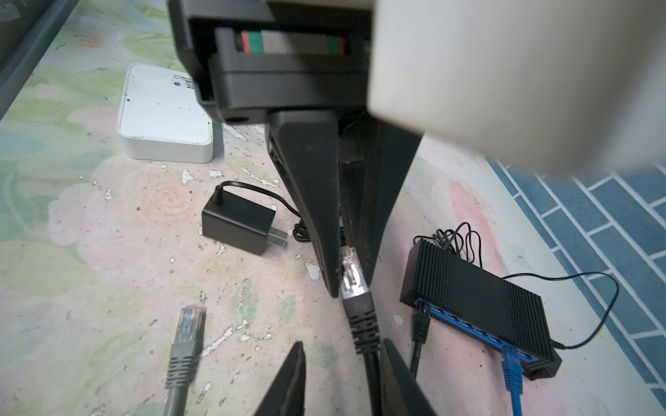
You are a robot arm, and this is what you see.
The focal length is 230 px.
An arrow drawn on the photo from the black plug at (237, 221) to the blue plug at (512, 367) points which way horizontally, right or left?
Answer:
right
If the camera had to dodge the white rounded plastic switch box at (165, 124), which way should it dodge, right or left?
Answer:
right
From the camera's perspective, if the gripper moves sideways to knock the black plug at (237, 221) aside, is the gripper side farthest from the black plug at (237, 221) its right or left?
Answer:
right
